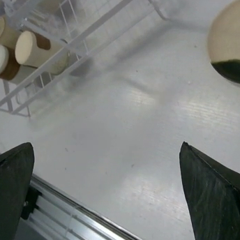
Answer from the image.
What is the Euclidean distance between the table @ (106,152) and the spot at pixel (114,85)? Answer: 13.5 centimeters
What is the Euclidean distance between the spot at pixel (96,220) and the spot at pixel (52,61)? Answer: 31.0 centimeters
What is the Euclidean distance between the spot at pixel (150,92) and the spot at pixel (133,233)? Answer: 25.2 centimeters
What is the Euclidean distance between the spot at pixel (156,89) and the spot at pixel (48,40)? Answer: 22.9 centimeters
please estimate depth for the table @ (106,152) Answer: 53.6 centimeters
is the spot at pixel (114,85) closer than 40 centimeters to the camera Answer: No
